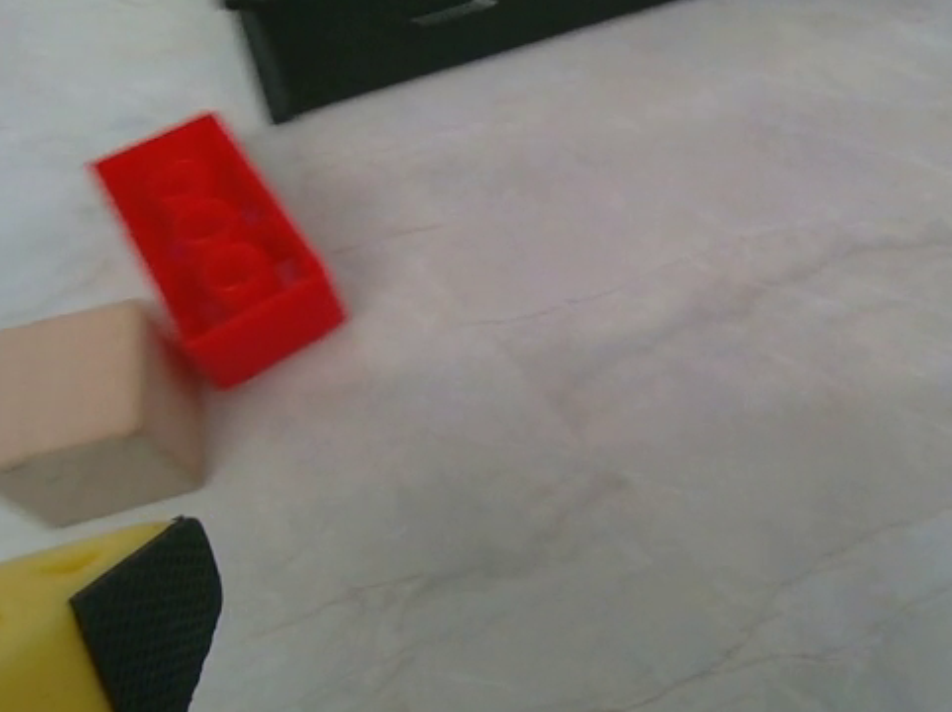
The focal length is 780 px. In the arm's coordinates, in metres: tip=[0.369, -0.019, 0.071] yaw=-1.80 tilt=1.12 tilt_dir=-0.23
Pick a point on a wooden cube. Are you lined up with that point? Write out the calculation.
Wooden cube: at (86, 432)
Spot straight below the gripper: (592, 666)
Gap right in the picture ≈ -0.089 m
Gap up in the picture ≈ 0.031 m
Picture right, in the arm's axes = (cos(yaw), sin(yaw)) = (cos(-1.80), sin(-1.80)) = (-0.227, -0.974)
Picture up, in the arm's axes = (-sin(yaw), cos(yaw)) = (0.974, -0.227)
Move = gap right × picture right + gap up × picture up = -0.089 × (-0.227, -0.974) + 0.031 × (0.974, -0.227) = (0.050, 0.080) m
New position = tip + move = (0.369, -0.019) + (0.050, 0.080) = (0.419, 0.061) m
Distance to move = √(0.050² + 0.080²) = 0.094 m
Lined up (within 0.02 m)? 0.094 ≥ 0.02, so no
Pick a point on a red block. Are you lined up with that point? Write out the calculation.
Red block: at (244, 285)
Spot straight below the gripper: (592, 666)
Gap right in the picture ≈ -0.072 m
Gap up in the picture ≈ 0.067 m
Picture right, in the arm's axes = (cos(yaw), sin(yaw)) = (cos(-1.80), sin(-1.80)) = (-0.227, -0.974)
Picture up, in the arm's axes = (-sin(yaw), cos(yaw)) = (0.974, -0.227)
Move = gap right × picture right + gap up × picture up = -0.072 × (-0.227, -0.974) + 0.067 × (0.974, -0.227) = (0.082, 0.055) m
New position = tip + move = (0.369, -0.019) + (0.082, 0.055) = (0.451, 0.036) m
Distance to move = √(0.082² + 0.055²) = 0.099 m
Lined up (within 0.02 m)? 0.099 ≥ 0.02, so no
